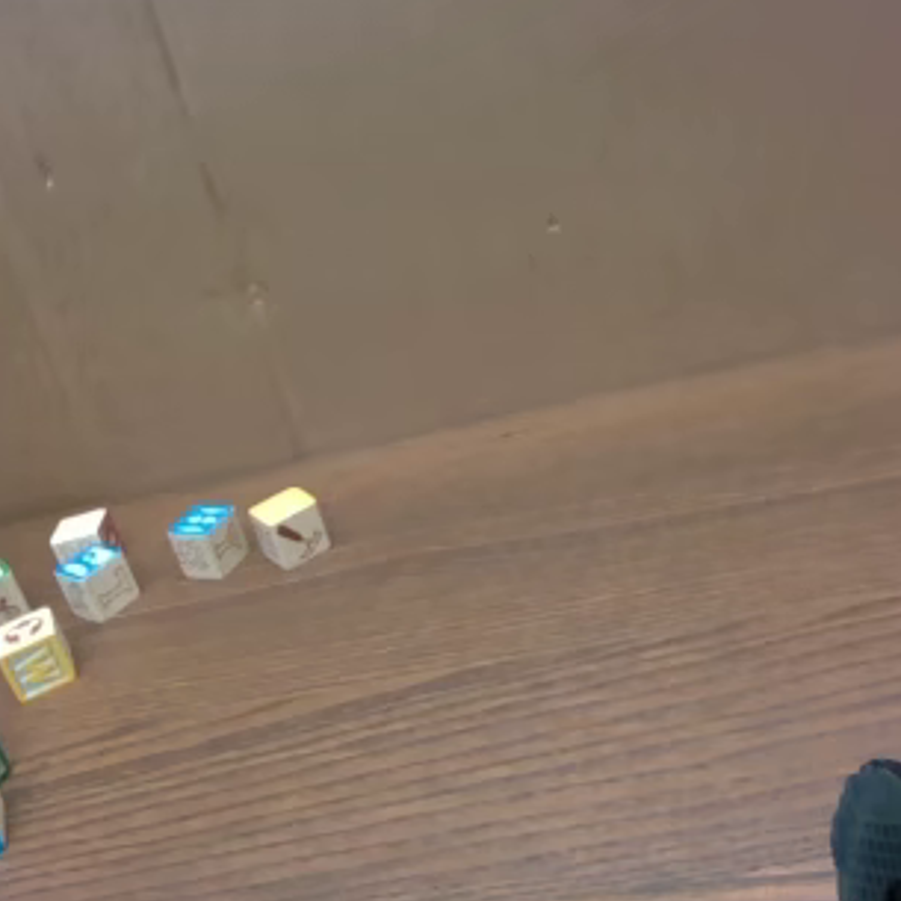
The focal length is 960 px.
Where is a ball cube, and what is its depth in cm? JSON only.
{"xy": [205, 533], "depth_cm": 52.7}
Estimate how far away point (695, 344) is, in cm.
59.7
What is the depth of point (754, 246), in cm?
56.8
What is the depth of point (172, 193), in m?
0.590
